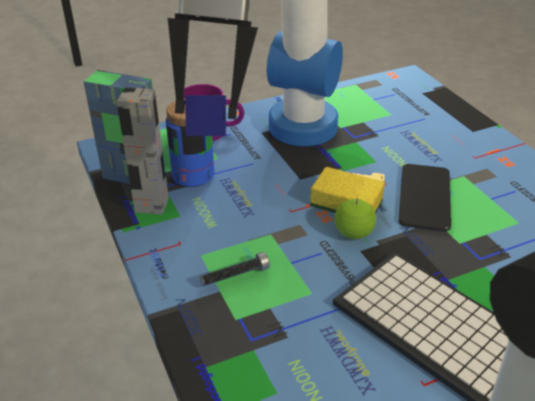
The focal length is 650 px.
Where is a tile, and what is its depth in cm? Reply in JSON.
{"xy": [206, 115], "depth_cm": 80.1}
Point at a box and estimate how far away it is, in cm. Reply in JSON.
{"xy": [143, 149], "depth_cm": 92.8}
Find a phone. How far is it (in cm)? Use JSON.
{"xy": [425, 197], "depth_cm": 101.6}
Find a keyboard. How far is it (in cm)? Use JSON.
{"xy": [429, 325], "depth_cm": 80.0}
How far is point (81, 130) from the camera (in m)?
2.783
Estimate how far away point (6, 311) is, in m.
1.971
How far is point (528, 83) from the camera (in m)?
3.099
